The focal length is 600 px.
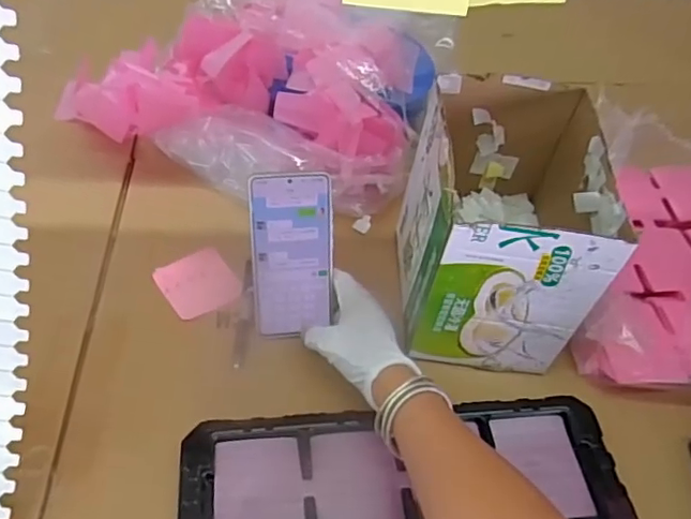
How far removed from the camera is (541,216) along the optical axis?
0.647 meters

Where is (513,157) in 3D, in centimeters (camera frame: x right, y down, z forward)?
(17.3, -10.5, 62.9)

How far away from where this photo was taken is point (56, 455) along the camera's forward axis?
520 mm

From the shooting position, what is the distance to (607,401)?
0.631 m

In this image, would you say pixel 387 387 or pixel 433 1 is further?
pixel 387 387

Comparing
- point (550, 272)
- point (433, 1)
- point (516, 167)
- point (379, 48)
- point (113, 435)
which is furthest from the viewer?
point (379, 48)

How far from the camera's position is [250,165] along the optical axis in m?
0.703

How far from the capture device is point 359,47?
724mm

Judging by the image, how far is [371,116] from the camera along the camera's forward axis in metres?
0.678

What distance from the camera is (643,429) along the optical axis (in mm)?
604

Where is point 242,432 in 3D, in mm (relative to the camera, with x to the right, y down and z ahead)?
(-91, 153, 530)

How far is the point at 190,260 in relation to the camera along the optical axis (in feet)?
2.196

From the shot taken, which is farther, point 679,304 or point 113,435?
point 679,304

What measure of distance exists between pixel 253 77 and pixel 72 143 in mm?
243

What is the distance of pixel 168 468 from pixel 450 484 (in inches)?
10.04

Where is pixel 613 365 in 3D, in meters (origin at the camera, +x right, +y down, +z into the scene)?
(0.256, 0.101, 0.587)

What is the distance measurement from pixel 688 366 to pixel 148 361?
1.731 ft

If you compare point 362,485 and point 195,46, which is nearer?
point 362,485

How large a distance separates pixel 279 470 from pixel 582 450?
0.894 feet

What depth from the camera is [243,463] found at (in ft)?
1.695

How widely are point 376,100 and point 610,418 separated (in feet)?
1.382

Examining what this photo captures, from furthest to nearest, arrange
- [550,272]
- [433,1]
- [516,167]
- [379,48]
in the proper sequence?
[379,48], [516,167], [550,272], [433,1]

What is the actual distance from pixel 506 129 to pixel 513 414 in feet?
0.899
